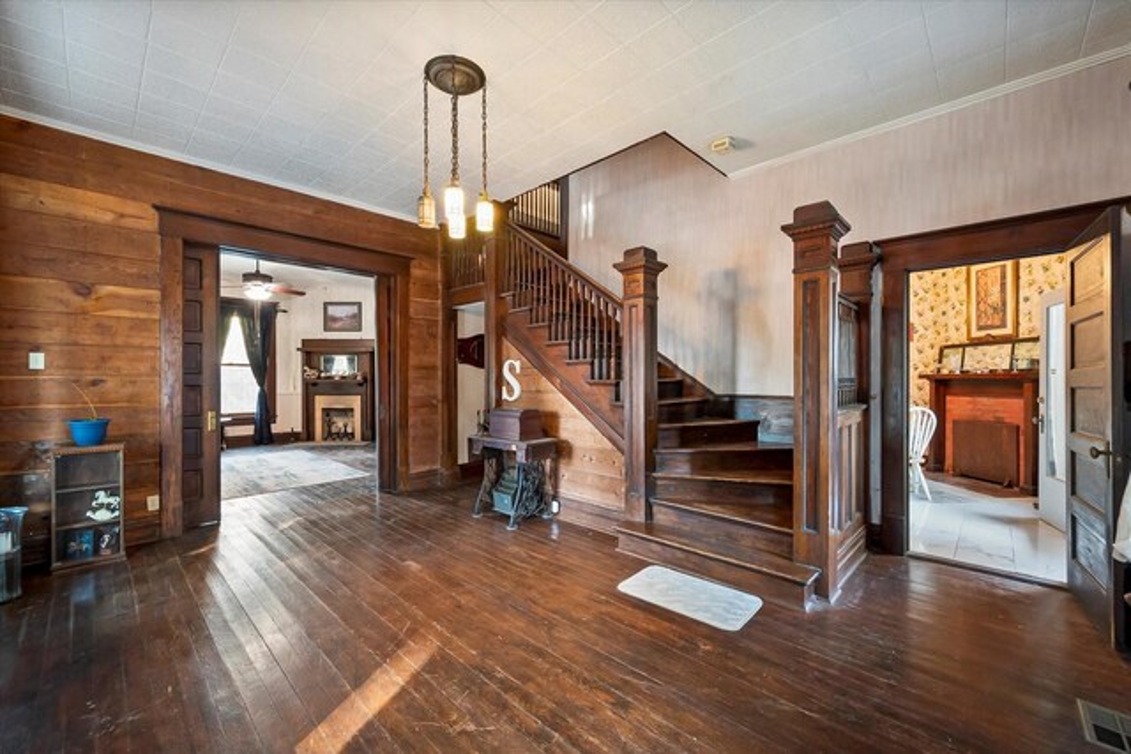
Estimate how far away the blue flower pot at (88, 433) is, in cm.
322.9
